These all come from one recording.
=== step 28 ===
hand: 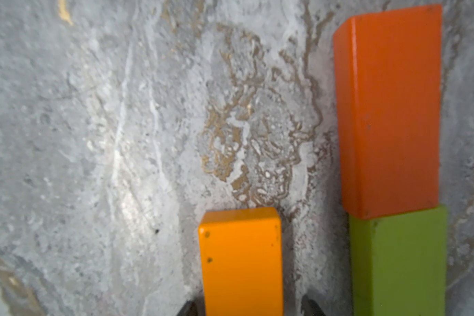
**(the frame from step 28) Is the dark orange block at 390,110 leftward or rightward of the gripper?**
right

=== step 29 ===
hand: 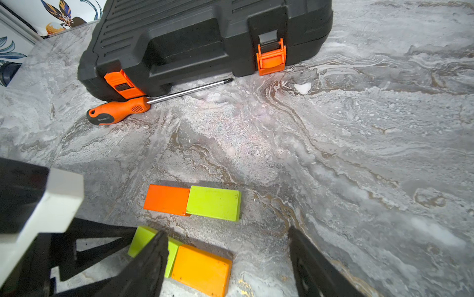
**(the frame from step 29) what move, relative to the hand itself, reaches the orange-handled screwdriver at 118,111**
left: 7.4 inches, up: 0.4 inches, forward: 8.1 inches

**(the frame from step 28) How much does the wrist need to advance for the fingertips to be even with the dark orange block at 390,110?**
0.5 inches

